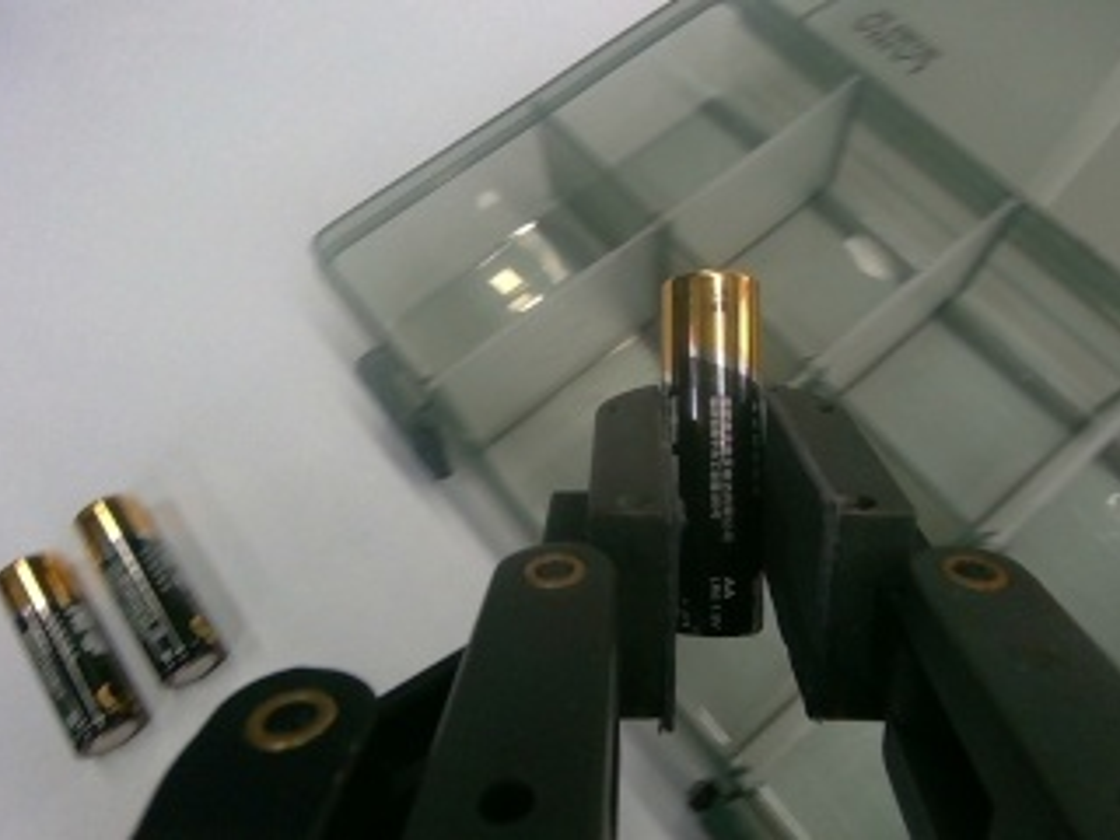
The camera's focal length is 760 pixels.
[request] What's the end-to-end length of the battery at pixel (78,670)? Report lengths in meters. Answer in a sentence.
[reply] The length of the battery at pixel (78,670) is about 0.051 m.
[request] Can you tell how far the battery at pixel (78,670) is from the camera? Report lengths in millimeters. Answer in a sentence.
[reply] From the viewpoint of this photo, the battery at pixel (78,670) is 170 mm away.
